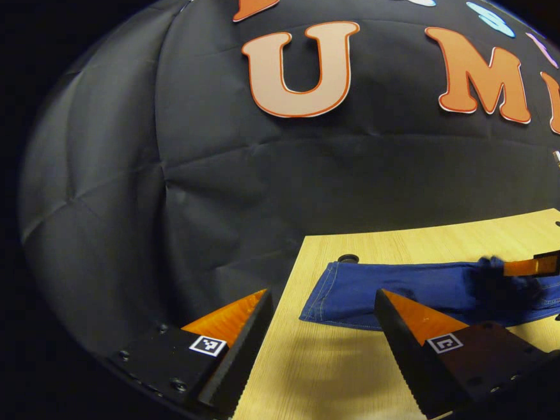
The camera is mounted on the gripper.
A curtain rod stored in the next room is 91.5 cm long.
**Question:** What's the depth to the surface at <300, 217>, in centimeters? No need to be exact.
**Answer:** 63 cm.

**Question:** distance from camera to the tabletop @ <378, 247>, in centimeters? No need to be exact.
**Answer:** 52 cm.

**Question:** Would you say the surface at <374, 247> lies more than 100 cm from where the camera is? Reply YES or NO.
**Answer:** NO.

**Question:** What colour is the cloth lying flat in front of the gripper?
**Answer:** The cloth is blue.

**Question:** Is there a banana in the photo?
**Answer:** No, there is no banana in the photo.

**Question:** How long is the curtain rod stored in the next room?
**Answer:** 91.5 cm

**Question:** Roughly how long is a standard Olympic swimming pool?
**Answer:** 50 metres

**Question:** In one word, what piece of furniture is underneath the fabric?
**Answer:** Table

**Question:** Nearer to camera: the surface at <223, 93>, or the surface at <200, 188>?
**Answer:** The surface at <223, 93>.

